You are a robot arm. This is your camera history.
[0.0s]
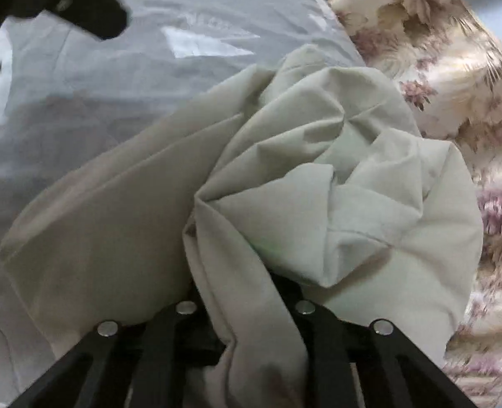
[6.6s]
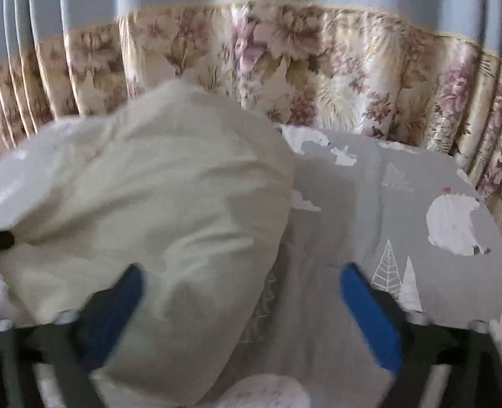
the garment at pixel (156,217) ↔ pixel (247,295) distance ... 7.2cm
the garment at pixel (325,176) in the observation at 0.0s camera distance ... 10.2cm
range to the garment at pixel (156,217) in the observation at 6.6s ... 15.2cm
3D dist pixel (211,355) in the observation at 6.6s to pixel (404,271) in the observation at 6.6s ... 20.2cm
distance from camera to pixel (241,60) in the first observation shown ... 19.2cm
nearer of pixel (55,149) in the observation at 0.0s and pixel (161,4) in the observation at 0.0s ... pixel (55,149) in the observation at 0.0s
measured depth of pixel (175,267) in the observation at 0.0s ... 9.6cm
